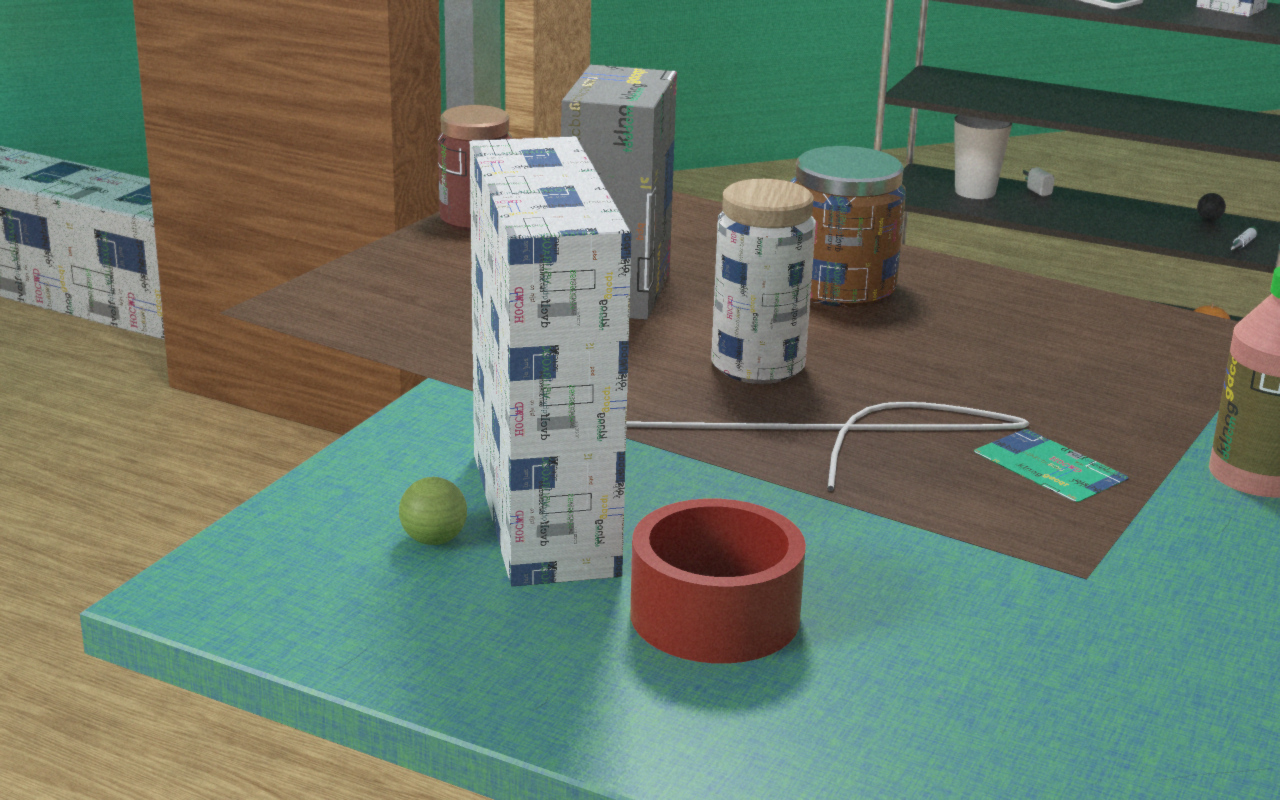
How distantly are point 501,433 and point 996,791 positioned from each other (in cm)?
33.7

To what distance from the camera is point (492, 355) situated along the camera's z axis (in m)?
1.06

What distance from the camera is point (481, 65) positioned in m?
3.68

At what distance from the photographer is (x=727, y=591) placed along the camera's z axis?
963mm

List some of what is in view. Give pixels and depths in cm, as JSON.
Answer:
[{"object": "box", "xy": [549, 357], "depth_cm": 98.8}, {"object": "card", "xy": [1051, 465], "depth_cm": 119.4}]

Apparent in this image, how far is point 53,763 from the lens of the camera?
2232 mm

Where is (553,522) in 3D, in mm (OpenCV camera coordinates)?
(-48, 68, 1033)

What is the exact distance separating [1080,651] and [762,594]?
0.593ft

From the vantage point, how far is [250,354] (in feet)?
10.01

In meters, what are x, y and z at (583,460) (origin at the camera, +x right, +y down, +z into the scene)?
(-0.031, 0.033, 1.020)

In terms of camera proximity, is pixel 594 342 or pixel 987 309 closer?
pixel 594 342

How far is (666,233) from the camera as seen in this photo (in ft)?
4.71

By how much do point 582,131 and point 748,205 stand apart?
0.16 m

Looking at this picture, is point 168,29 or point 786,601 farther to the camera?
point 168,29

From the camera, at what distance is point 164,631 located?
1.00m

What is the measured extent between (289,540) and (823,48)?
11.058ft

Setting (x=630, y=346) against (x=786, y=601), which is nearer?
(x=786, y=601)

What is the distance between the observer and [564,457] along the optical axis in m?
1.02
